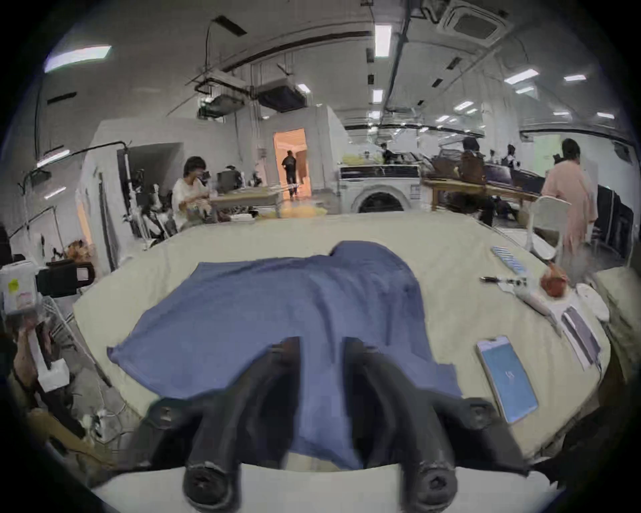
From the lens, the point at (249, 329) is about 12.5 in away.
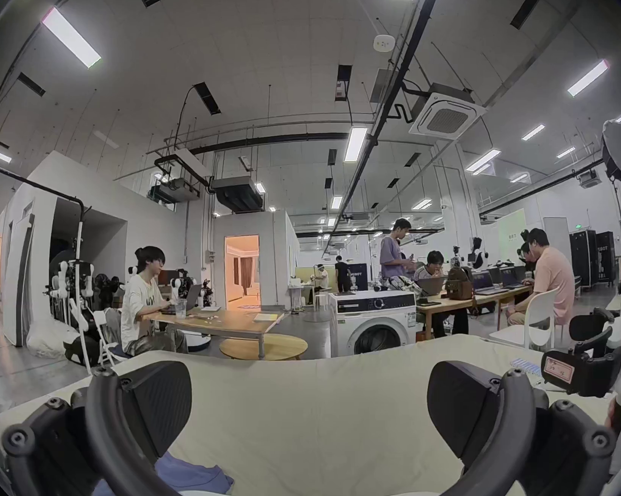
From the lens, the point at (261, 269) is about 246.8 in away.
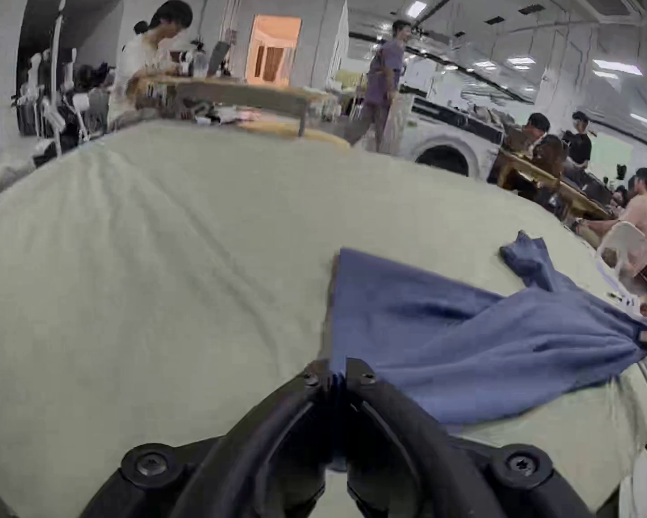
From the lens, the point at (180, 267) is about 9.5 in away.
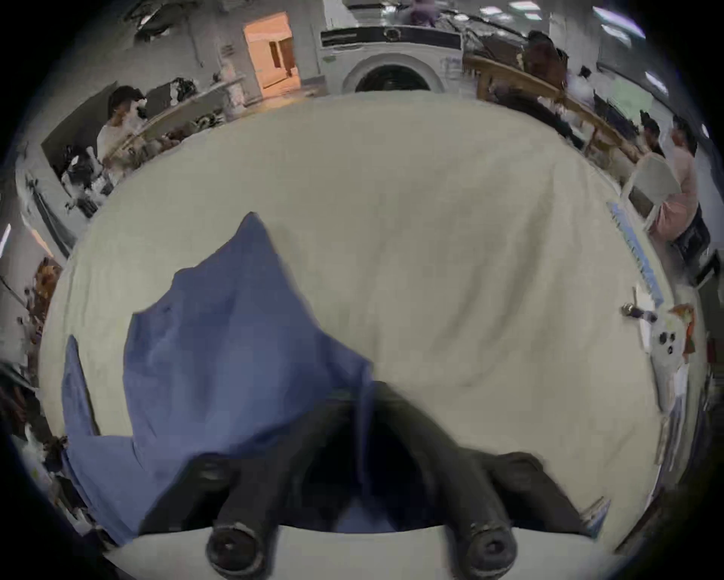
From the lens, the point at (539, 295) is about 4.9 in away.
